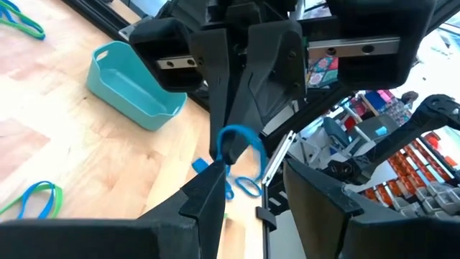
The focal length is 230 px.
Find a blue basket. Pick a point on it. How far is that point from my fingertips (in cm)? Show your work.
Where the fingertips would meet: pixel (253, 172), depth ≈ 11.0 cm
Blue basket: pixel (122, 83), depth ≈ 42.8 cm
Ahead = object depth - fingertip depth = 42.8 - 11.0 = 31.8 cm
Right of the fingertips ≈ -21.2 cm
Down from the fingertips ≈ -10.9 cm
Distance = √(ahead² + right² + down²) = √(31.8² + (-21.2)² + (-10.9)²) = 39.7 cm
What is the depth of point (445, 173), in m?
2.72
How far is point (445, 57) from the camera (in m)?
3.33
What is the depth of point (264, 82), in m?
0.13
